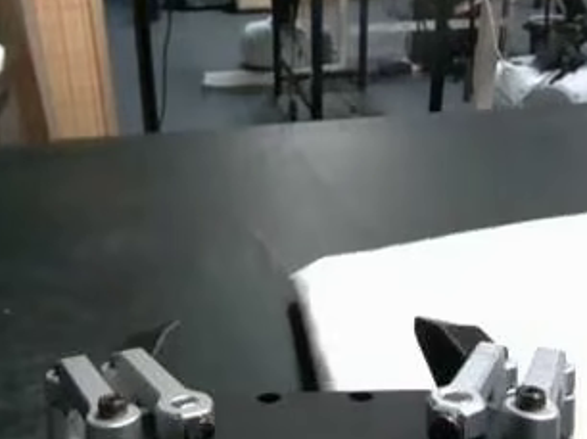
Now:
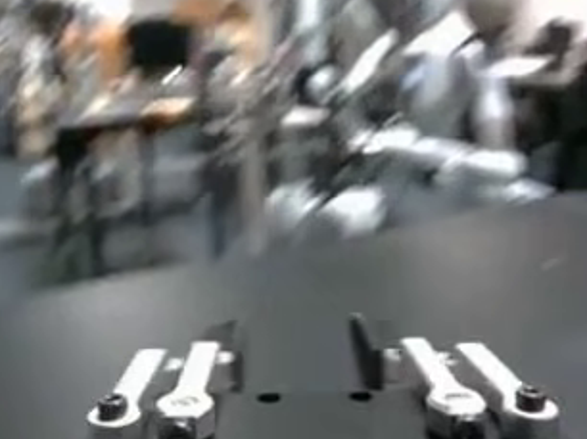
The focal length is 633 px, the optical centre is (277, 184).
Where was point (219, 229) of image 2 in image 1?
[437, 94]
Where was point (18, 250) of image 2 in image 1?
[237, 99]
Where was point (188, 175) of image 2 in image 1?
[404, 39]
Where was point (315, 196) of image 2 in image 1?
[544, 72]
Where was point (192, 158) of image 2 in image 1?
[409, 21]
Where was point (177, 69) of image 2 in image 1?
out of view
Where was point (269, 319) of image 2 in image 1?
[568, 166]
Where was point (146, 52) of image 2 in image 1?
out of view
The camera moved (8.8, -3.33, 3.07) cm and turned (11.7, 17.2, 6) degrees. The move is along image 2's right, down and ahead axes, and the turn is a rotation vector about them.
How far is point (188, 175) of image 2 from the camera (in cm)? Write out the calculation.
Same point in image 1: (404, 39)
Lens distortion: small
Corrected for the turn = (404, 39) rotated by (-11.7, -17.2, -6) degrees = (202, 170)
Shift in x = 202 - 188 = 14 px
Pixels from centre = 202 - 277 = -75 px
Depth = (focal length * move right - pixels from centre * move ahead) / shift = (633 * 8.8 - (-75) * 3.07) / 14 = (5570.4 - (-230.25)) / 14 = 5800.65 / 14 = 414.3 cm
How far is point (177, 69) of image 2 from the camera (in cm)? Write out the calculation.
Same point in image 1: out of view, so can't triangulate
Depth ≈ 400.9 cm
